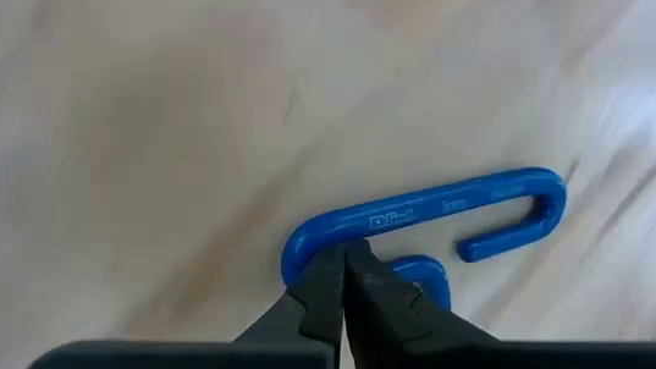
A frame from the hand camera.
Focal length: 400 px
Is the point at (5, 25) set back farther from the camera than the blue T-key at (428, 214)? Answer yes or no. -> no
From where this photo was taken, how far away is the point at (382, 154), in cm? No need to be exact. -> about 10 cm
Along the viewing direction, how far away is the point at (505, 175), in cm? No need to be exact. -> about 12 cm
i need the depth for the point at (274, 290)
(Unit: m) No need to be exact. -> about 0.10 m
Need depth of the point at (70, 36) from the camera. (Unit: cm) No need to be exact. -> about 7 cm
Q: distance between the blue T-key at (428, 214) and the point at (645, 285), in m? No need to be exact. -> about 0.12 m
